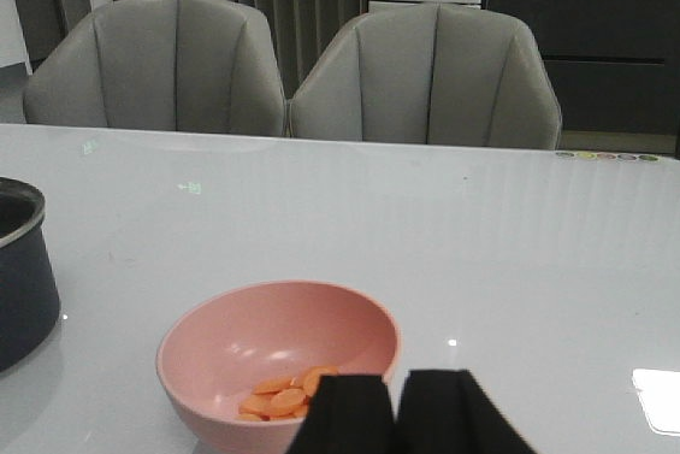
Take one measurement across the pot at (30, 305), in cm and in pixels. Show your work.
Actual size ≈ 12.6 cm
Opposite edges: (30, 186), (30, 352)
Apparent size = 352 - 186 = 166 px
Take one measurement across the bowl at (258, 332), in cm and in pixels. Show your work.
Actual size ≈ 13.2 cm
Opposite edges: (184, 421), (362, 293)
Apparent size = √((362 - 184)² + (421 - 293)²) = 219 px
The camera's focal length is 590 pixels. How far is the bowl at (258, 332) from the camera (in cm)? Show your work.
Depth = focal length · actual size / apparent size = 590 · 13.2 / 219 = 35.6 cm
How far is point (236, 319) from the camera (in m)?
0.380
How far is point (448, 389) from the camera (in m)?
0.112
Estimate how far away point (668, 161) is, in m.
0.775
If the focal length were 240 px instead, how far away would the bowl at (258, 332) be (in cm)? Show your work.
Depth = focal length · actual size / apparent size = 240 · 13.2 / 219 = 14.5 cm
